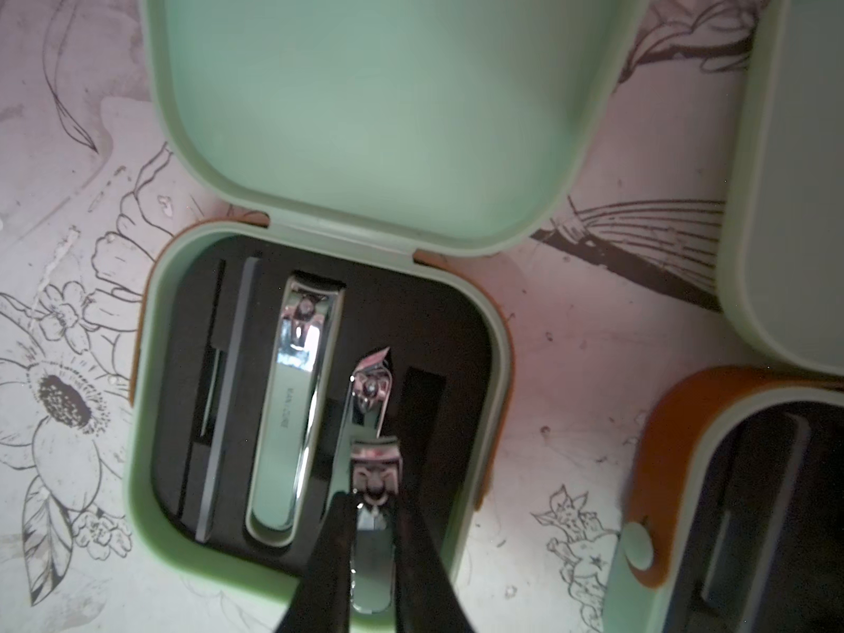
From the image, estimate how long the small clipper seen at (312,301) really is. Use inches. A rough figure will do. Leave out the unit. 3
Can the hand, opened 1.3 in, get around the small clipper seen at (312,301)? True or false? true
Now find how far the small clipper seen at (312,301) is from the mint-green case seen at (396,124). Use inches. A rough figure will do. Leave out the unit. 2
